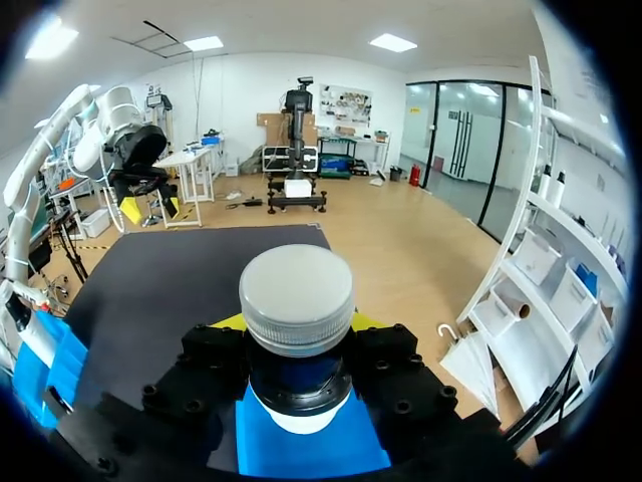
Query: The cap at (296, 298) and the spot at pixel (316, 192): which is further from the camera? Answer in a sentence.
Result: Of the cap at (296, 298) and the spot at pixel (316, 192), the one sitting further away is the spot at pixel (316, 192).
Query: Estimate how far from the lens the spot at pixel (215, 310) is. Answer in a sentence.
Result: From where the picture was taken, the spot at pixel (215, 310) is about 35 cm away.
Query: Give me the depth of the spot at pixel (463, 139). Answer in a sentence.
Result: The photo places the spot at pixel (463, 139) at a depth of 256 cm.
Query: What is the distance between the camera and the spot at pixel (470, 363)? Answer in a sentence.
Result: From the lens, the spot at pixel (470, 363) is about 76 cm away.
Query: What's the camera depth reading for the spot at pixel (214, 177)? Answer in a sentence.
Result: The distance from the camera to the spot at pixel (214, 177) is 337 cm.
